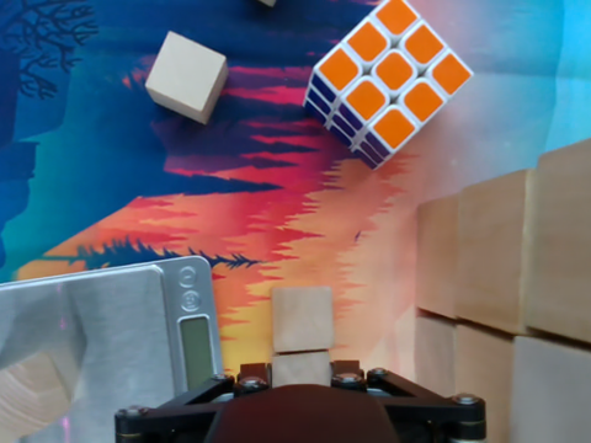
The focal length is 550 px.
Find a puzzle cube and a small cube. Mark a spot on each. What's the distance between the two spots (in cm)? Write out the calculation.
Puzzle cube: pixel (390, 74), depth ≈ 25.9 cm
Small cube: pixel (303, 320), depth ≈ 27.6 cm
Gap in the image plane ≈ 12.4 cm
Depth gap = 27.6 - 25.9 = 1.7 cm
Total distance = √(gap in the image plane² + depth gap²) = √(12.4² + 1.7²) = 12.5 cm
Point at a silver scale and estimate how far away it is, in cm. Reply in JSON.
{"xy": [133, 313], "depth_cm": 28.3}
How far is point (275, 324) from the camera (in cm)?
27.7
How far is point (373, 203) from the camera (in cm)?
31.1
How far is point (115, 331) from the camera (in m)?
0.28
